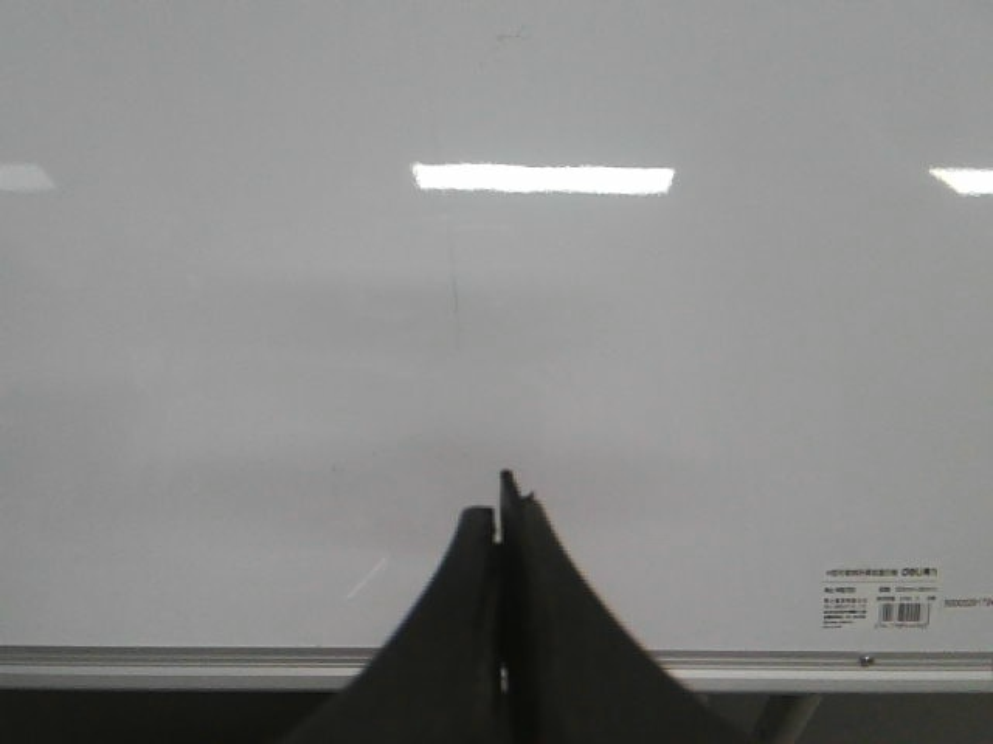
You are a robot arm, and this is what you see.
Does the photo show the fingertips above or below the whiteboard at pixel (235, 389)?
below
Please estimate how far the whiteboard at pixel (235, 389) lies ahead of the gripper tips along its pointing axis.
18.4 centimetres
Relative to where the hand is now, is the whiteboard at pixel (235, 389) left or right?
left
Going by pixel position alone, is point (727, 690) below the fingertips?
yes
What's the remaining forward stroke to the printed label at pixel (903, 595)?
18.1 centimetres
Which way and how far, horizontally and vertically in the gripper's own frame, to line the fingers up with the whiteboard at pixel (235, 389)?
left 10.7 centimetres and down 5.0 centimetres
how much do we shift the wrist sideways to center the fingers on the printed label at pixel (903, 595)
right 17.5 centimetres
